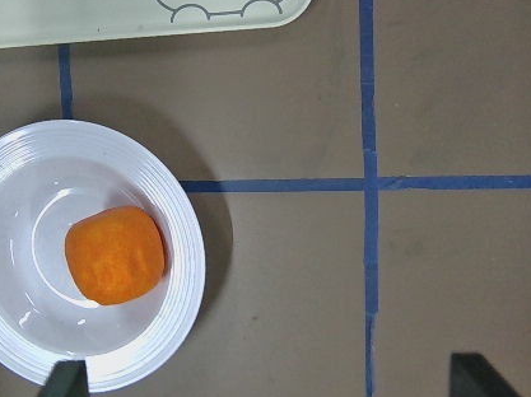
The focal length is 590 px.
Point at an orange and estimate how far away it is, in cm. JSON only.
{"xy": [115, 255], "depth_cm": 42.5}
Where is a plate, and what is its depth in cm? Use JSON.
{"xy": [50, 174], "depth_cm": 48.2}
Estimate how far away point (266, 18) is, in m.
0.453
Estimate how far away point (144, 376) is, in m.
0.478
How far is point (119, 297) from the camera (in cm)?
43.4
